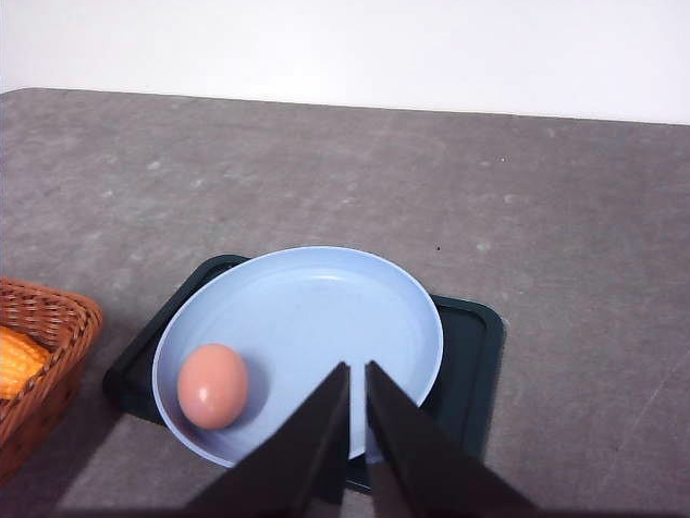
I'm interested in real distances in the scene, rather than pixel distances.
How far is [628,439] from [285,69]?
61.2 centimetres

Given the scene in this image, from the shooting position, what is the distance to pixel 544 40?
58.0cm

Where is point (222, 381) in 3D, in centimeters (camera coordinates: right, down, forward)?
(-7.6, 7.6, 30.7)

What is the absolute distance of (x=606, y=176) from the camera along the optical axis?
0.519m

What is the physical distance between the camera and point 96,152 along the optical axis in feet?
2.148

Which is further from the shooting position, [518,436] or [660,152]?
[660,152]

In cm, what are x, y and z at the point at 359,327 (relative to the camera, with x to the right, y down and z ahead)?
(1.1, 5.2, 37.5)

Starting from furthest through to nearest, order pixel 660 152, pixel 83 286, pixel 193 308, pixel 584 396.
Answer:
1. pixel 660 152
2. pixel 83 286
3. pixel 193 308
4. pixel 584 396

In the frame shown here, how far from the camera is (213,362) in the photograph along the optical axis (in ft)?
1.029

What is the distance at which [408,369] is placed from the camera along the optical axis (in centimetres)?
33.9

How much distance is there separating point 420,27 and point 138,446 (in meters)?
0.550

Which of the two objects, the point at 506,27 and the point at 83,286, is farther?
the point at 506,27

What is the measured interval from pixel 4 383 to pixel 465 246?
366 millimetres

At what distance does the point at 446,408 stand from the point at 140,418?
207 mm

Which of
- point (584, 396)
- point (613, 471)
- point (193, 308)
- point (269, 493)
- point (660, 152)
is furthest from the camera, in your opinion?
point (660, 152)

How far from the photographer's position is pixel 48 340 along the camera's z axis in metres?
0.363

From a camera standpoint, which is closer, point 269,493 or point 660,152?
point 269,493

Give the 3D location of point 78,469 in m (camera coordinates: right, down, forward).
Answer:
(-0.169, 0.134, 0.318)

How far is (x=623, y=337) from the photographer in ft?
1.179

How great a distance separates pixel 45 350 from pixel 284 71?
1.651 feet

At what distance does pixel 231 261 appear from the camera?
1.472 feet

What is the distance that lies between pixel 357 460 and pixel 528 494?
0.100 m

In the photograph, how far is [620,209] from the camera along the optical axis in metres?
0.474
